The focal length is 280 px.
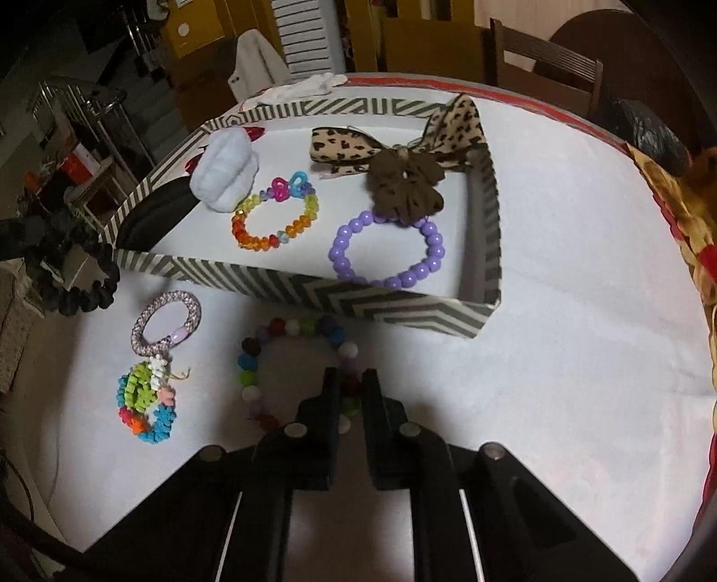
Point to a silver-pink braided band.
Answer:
(166, 323)

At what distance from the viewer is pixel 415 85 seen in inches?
13.26

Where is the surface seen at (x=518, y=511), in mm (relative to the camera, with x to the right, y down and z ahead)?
(40, 48, 41)

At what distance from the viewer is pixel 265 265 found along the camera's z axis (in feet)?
0.565

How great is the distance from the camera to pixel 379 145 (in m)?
0.186

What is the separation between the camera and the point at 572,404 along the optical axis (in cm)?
10.4

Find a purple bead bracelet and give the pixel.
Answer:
(386,251)

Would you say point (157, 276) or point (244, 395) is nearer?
point (244, 395)

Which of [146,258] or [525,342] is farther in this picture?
[146,258]

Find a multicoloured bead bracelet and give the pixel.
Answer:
(269, 334)

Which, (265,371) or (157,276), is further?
(157,276)

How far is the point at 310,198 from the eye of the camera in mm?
184

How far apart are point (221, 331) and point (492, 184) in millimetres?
189

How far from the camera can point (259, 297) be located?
15.9 cm

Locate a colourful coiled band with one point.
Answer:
(146,403)

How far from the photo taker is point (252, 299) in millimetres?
159

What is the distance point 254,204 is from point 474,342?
19.0 centimetres

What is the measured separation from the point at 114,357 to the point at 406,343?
21.6 cm

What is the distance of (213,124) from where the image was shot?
0.278 meters

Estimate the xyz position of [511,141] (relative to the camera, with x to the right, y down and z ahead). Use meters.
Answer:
(0.187, -0.186, 0.226)

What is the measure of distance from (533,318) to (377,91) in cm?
39.7
